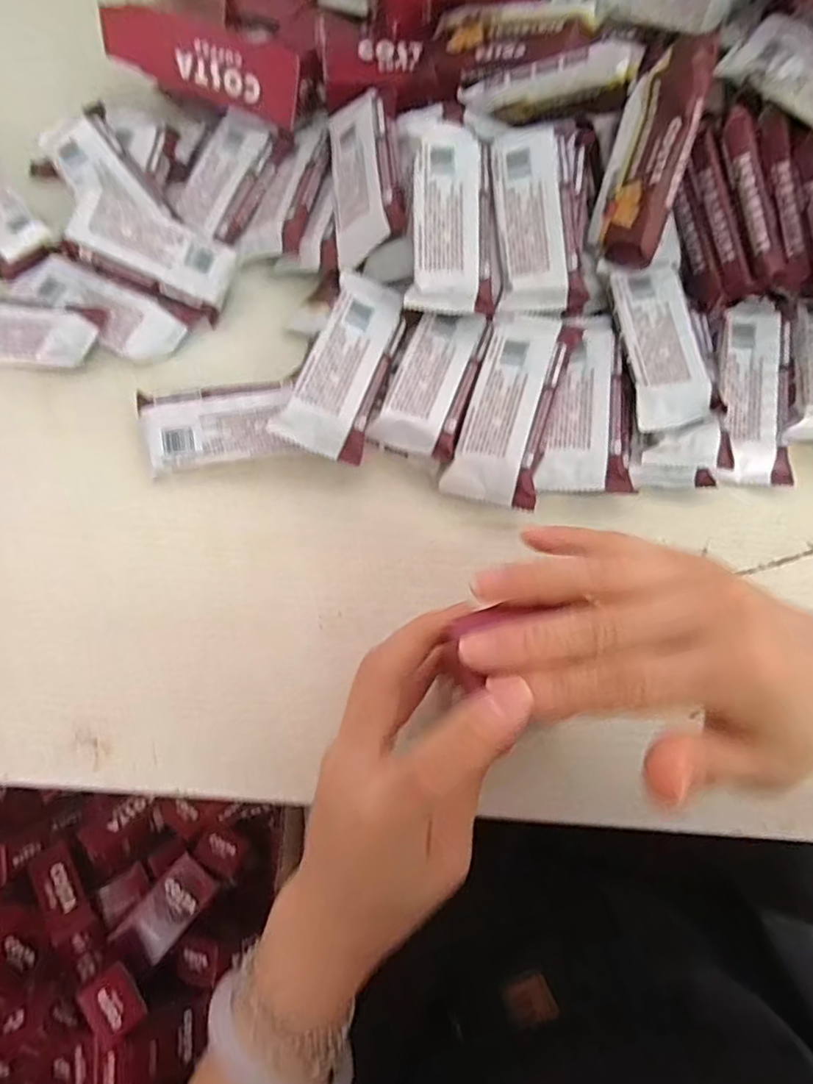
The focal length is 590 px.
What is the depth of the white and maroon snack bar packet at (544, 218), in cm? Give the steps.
Opposite edges: (535, 126), (547, 312)
Physical span ≈ 11.3 cm
Apparent span = √((547 - 535)² + (312 - 126)²) = 186 px
Distance from the camera = focal length · physical span / apparent span = 590 · 11.3 / 186 = 35.8 cm
